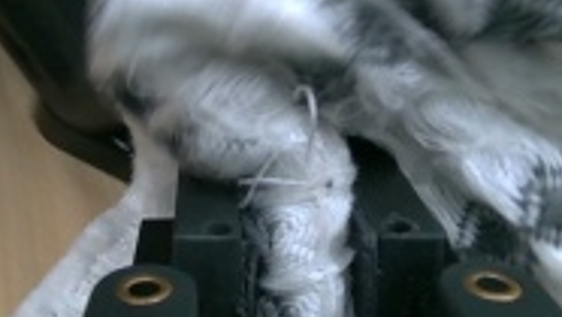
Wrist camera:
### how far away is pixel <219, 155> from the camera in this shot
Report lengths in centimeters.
8.5cm.

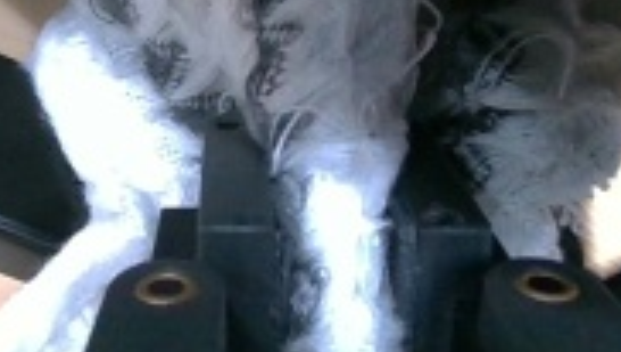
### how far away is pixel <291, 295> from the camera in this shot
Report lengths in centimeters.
7.9cm.

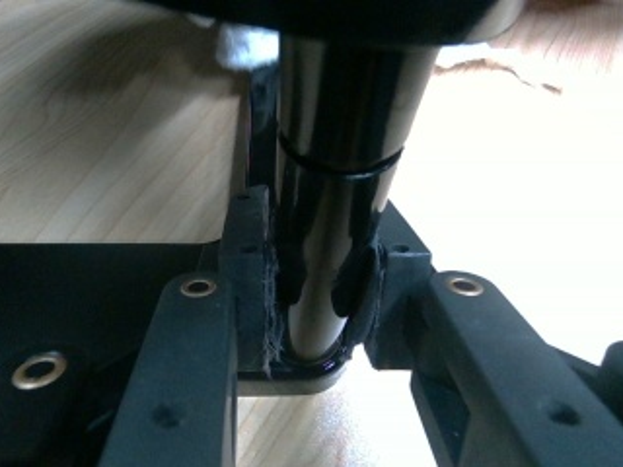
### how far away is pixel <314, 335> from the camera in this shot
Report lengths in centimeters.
9.2cm.

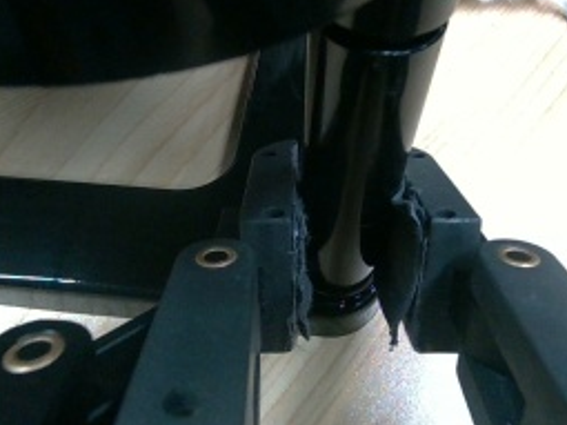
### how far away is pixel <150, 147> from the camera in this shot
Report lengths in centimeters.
14.2cm.

